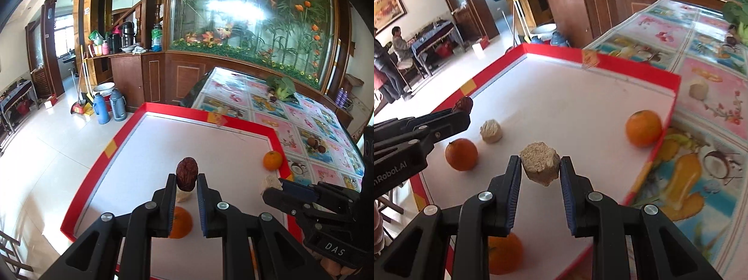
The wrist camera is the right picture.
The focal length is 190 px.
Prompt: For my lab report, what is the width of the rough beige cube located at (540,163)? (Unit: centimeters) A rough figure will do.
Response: 2

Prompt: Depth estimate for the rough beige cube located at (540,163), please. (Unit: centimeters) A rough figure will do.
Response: 11

